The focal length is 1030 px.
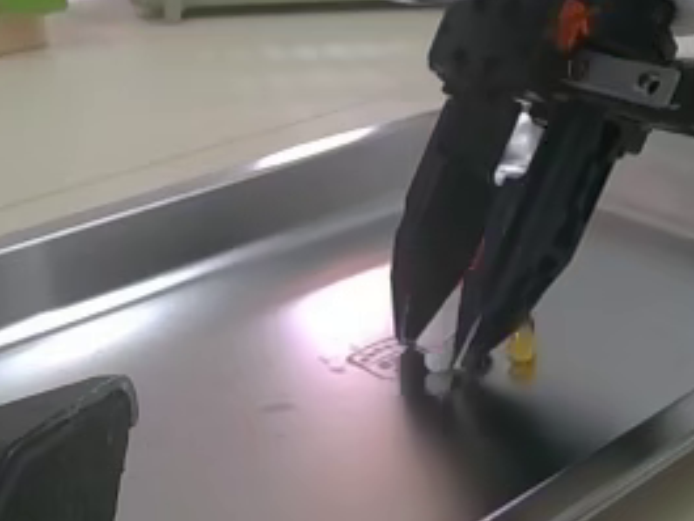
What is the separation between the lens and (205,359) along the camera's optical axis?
0.952 feet

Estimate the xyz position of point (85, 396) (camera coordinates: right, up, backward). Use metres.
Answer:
(-0.022, -0.012, -0.091)

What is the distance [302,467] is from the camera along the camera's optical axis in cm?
23.9

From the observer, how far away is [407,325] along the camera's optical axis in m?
0.283

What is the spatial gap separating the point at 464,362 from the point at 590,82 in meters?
0.080

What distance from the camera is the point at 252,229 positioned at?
363 millimetres

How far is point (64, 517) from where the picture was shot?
0.269 ft

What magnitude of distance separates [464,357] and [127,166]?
0.733 ft

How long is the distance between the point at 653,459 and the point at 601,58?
9.3cm

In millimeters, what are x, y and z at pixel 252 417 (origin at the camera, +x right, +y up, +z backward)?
(-23, -40, -261)

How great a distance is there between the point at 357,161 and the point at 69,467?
31.3 cm

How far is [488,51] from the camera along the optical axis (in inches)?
9.75

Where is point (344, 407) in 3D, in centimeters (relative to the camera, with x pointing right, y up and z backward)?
(0.0, -3.8, -26.1)

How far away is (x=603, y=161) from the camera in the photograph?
0.252 m

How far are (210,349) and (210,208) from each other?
76mm

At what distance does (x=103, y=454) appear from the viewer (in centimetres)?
9.3

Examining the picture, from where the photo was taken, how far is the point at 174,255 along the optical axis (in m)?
0.346

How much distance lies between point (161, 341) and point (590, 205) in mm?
129
